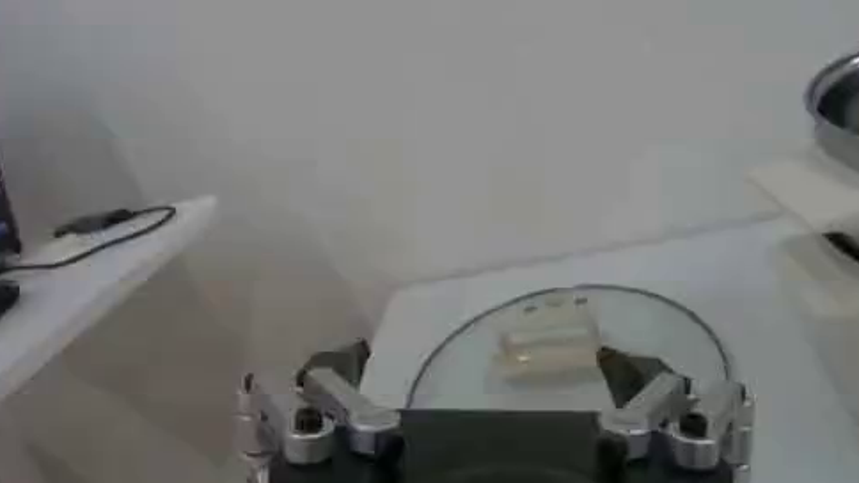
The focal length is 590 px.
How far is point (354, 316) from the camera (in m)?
0.845
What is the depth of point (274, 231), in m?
0.807
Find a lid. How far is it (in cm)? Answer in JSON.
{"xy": [517, 359], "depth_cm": 52.3}
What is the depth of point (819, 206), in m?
0.296
